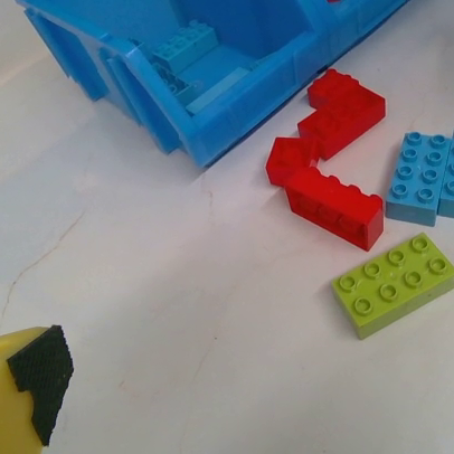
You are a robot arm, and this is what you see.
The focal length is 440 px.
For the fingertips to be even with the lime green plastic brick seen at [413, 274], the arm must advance 5.1 in.
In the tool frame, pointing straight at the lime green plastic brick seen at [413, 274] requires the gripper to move down.
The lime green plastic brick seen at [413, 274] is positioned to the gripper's right.
